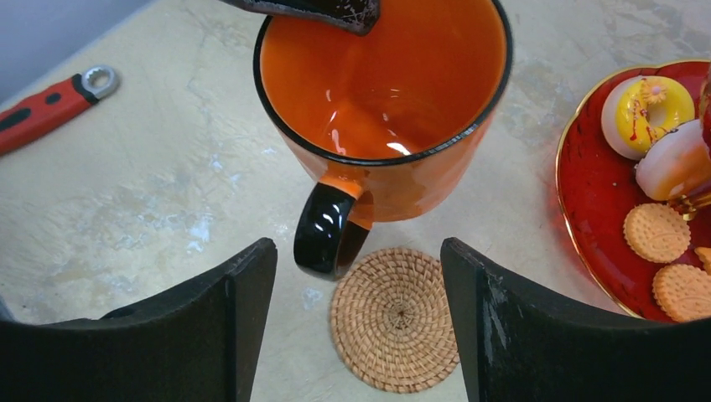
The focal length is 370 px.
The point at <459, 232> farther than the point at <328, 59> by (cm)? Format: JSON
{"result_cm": 14.3}
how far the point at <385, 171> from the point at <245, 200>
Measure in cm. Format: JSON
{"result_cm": 22.7}
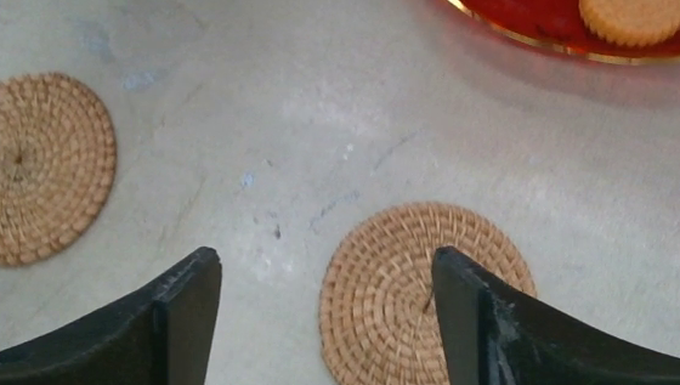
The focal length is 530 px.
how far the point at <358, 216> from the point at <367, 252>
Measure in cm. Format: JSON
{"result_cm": 1.9}
